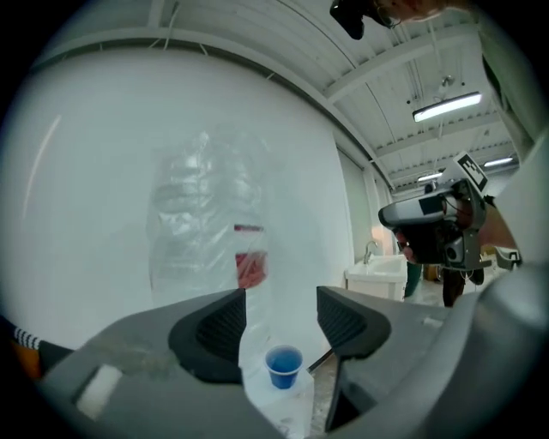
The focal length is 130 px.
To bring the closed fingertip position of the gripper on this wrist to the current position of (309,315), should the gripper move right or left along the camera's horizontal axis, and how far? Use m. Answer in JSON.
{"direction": "right", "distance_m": 0.209}

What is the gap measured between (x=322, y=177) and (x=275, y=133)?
0.532 metres

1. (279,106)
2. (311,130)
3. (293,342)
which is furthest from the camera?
(311,130)

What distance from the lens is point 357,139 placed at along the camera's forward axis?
5.325ft

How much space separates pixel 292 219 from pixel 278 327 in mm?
637

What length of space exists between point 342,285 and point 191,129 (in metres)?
1.521

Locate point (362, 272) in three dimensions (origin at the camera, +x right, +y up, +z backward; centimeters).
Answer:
(75.9, -43.9, -98.9)

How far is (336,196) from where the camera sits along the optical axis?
1.142 m

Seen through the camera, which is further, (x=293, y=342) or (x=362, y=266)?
(x=362, y=266)

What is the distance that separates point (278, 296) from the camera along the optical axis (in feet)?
2.111

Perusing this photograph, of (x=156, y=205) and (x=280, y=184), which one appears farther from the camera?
(x=280, y=184)

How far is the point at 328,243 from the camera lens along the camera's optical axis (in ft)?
3.136

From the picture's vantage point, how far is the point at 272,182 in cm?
73.7

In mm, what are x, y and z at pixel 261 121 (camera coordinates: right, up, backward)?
(-109, 706, -759)

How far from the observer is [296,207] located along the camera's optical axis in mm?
814

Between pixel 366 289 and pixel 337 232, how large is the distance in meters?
0.557

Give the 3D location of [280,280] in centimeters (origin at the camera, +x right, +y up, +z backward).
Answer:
(2.2, -31.6, -66.9)

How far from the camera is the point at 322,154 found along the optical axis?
44.65 inches

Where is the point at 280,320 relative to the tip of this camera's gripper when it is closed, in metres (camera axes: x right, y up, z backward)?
(0.014, -0.495, -0.517)

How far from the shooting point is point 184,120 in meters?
0.471

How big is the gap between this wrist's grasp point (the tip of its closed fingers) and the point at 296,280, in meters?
0.693

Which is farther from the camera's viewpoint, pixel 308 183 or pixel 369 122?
pixel 369 122

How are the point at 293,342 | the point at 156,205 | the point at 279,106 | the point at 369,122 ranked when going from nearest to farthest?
the point at 156,205 < the point at 293,342 < the point at 279,106 < the point at 369,122

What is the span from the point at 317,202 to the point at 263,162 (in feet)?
1.623

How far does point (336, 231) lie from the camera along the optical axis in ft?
3.441

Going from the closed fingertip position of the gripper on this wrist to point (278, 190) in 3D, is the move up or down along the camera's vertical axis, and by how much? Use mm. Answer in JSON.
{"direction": "up", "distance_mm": 244}

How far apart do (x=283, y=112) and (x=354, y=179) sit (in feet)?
5.034
